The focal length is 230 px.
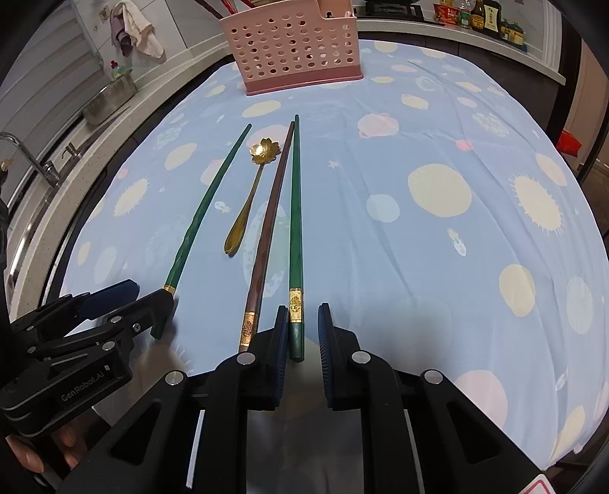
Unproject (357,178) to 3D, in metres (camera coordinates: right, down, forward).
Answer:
(0.039, -0.058, 0.168)

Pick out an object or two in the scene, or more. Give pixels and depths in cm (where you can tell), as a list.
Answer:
- pink perforated holder (293, 45)
- brown chopstick (269, 227): 16.1 cm
- gold flower-bowled spoon (249, 198): 18.0 cm
- sink tap (27, 155)

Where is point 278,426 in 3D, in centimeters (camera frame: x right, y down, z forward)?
(-1.4, 8.9, 9.8)

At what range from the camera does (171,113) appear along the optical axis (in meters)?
0.365

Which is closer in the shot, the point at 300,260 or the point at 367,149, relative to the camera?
the point at 300,260

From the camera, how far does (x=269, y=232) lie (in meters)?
0.159

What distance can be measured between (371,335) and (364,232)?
0.064 m

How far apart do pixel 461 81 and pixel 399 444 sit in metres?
0.458

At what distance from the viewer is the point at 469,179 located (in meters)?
0.149

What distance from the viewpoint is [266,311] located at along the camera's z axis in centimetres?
13.2

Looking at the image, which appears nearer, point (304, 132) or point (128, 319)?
point (128, 319)

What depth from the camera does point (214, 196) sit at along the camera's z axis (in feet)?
0.627

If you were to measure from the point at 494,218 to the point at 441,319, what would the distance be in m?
0.090

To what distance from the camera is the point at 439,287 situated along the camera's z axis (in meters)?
0.118

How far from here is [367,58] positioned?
32.4 centimetres

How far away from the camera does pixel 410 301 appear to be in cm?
11.8

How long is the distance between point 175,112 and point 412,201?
468mm
